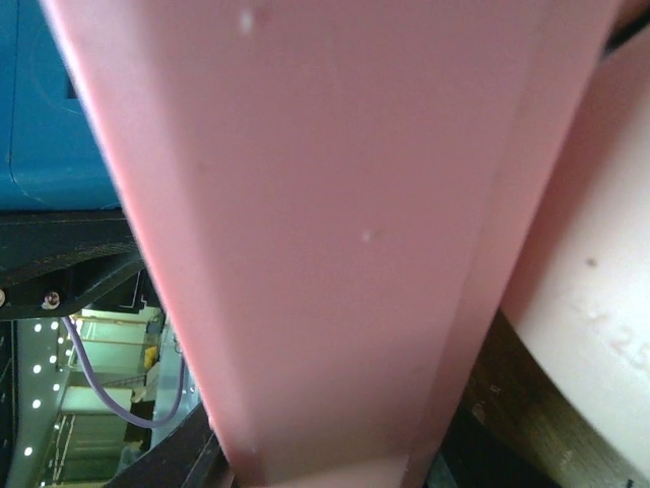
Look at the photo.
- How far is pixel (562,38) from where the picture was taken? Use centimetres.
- 3.2cm
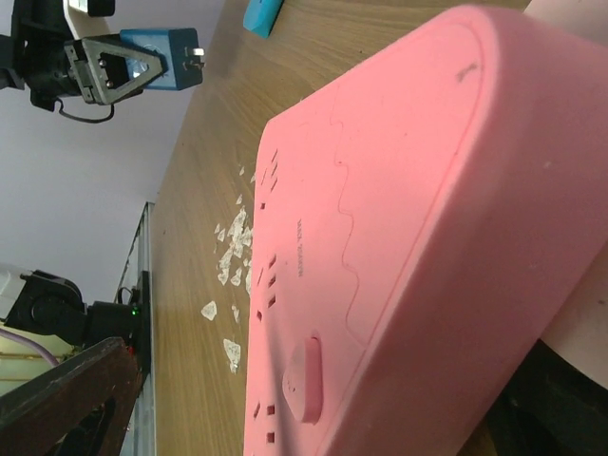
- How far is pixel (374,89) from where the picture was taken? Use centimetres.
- 6.9cm
